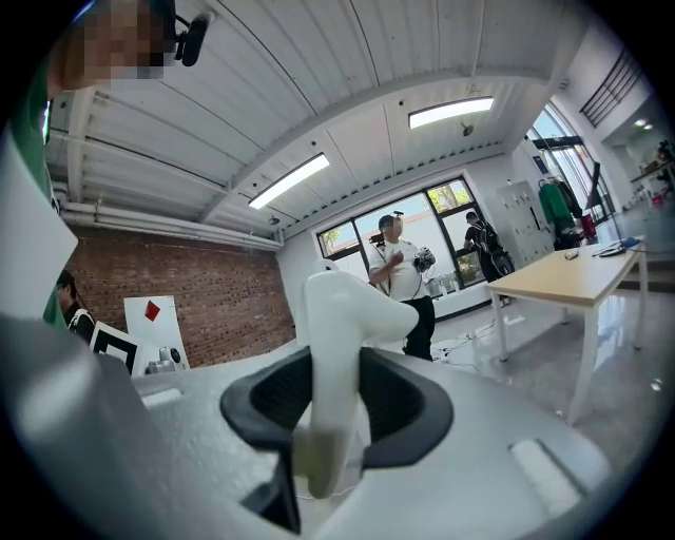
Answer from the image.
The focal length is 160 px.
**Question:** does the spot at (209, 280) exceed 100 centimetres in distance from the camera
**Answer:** yes

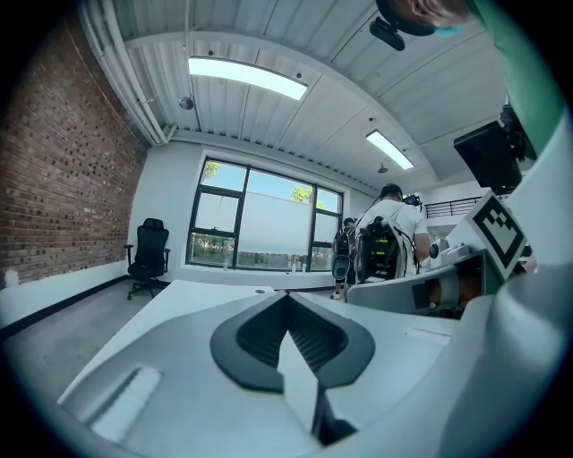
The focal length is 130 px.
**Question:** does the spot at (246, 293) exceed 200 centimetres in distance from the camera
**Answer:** no

